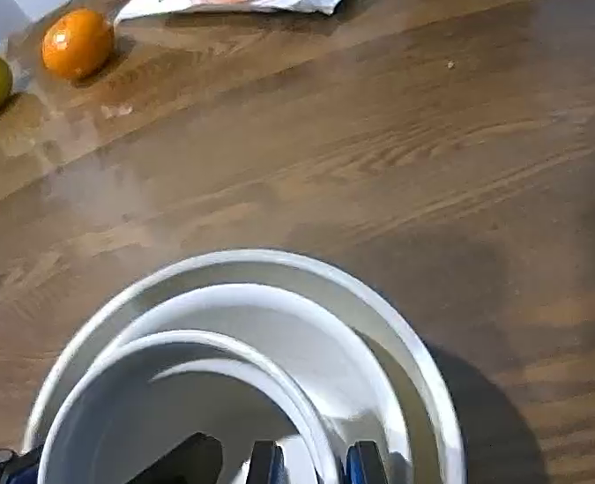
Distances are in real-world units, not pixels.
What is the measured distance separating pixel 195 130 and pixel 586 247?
0.735 feet

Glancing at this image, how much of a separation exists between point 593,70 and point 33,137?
0.398 meters

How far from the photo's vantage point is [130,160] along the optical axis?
326mm

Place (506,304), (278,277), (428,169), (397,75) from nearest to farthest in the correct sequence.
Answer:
1. (278,277)
2. (506,304)
3. (428,169)
4. (397,75)

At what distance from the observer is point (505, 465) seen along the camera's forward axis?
0.161m

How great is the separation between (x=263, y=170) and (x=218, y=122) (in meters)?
0.058

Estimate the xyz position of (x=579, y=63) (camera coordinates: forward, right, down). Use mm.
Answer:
(246, 145, -97)

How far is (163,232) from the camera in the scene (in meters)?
0.278

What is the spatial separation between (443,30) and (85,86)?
282 millimetres

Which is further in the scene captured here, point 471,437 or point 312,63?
point 312,63

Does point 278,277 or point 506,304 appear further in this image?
point 506,304

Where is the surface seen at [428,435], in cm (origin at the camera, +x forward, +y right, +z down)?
(13.6, 3.5, 5.1)

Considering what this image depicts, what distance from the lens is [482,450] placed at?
166mm

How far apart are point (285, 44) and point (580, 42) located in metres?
0.180

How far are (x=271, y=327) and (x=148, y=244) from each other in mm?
147

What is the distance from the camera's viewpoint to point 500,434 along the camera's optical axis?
167 millimetres

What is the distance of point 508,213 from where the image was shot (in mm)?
214

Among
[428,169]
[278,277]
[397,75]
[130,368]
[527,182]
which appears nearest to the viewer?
[130,368]

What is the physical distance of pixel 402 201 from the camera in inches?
9.27

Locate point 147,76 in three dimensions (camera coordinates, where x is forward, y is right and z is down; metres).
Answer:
(0.379, -0.109, -0.124)

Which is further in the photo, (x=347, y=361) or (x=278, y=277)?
(x=278, y=277)

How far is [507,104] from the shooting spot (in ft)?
0.809

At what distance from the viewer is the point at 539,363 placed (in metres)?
0.176
